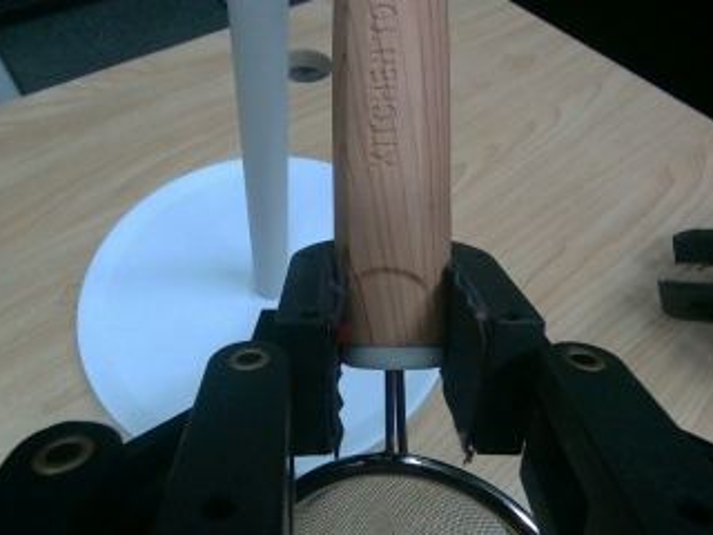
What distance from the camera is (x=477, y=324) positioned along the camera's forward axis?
8.0 cm

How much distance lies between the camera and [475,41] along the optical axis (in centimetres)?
46.1

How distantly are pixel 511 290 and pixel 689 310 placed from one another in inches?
9.83

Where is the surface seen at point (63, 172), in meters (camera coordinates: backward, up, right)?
(-0.320, 0.064, -0.198)

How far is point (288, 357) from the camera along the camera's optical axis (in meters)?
0.073

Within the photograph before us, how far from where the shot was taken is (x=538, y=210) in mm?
344

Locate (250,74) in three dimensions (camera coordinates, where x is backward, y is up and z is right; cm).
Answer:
(-16.6, 6.7, -3.7)

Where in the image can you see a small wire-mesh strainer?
(402,507)

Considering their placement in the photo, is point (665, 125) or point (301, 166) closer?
point (301, 166)

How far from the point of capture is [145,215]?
0.295 m

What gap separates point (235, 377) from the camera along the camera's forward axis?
0.068 meters

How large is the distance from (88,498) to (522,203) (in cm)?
33.7

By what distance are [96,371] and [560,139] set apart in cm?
36.6

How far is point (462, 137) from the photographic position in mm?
382

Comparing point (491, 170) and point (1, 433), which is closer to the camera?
point (1, 433)

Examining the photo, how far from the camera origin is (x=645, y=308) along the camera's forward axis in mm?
306

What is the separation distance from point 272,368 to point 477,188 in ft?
1.006

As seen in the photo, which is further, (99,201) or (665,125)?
(665,125)
